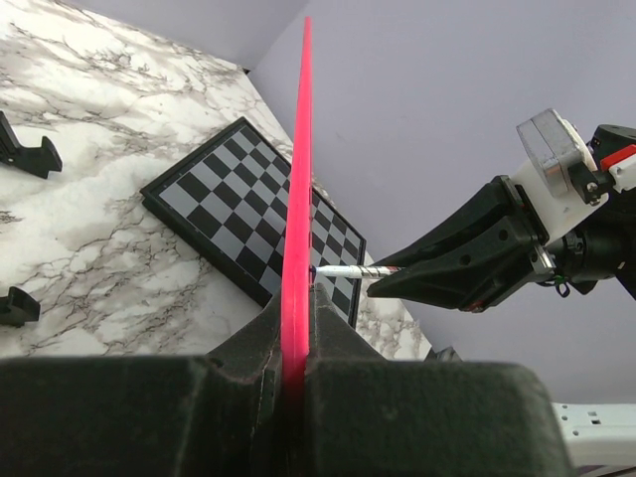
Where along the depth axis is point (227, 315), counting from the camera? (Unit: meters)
0.412m
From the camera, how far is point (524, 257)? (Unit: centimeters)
26.6cm
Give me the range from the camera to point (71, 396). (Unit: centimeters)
3.3cm
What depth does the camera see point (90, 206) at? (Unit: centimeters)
36.3cm
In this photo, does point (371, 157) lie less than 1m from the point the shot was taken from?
yes
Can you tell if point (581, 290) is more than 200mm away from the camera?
yes
